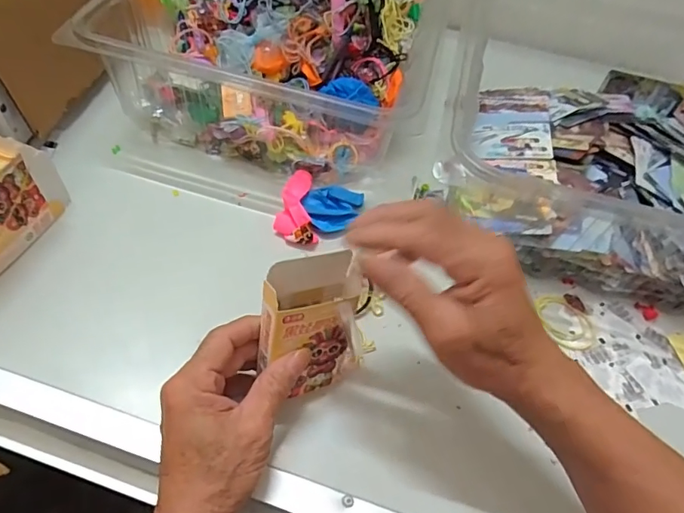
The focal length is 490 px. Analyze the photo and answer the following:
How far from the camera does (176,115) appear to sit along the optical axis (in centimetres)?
53.5

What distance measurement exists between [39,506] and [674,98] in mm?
1152

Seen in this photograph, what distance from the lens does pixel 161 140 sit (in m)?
0.55

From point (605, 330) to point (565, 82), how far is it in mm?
538

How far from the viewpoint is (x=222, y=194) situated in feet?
1.68

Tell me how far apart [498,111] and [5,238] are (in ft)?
1.77

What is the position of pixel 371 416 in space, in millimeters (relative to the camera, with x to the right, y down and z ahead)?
(23, 129, 397)

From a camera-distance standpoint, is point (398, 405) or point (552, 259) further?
point (552, 259)

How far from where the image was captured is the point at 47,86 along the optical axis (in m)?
0.50

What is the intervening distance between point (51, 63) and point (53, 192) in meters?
0.15

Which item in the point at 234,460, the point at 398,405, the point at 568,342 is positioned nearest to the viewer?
the point at 234,460

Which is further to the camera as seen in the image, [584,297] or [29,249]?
[584,297]

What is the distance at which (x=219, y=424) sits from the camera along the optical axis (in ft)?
0.99

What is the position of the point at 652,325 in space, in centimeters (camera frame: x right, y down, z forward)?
(29.2, 6.5, 48.6)

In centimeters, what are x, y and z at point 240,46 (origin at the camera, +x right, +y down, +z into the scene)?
(-11.1, -22.8, 52.2)

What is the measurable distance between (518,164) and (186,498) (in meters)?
0.43

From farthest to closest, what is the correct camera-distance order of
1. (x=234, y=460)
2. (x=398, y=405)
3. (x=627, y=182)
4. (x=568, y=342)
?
1. (x=627, y=182)
2. (x=568, y=342)
3. (x=398, y=405)
4. (x=234, y=460)

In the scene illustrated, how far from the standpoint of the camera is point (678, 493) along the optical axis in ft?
0.89

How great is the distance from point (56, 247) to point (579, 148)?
1.783 feet

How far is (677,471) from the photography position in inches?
11.02

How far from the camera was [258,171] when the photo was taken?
0.54 metres

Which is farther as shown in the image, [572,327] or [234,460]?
[572,327]

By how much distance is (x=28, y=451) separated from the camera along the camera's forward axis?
383 mm
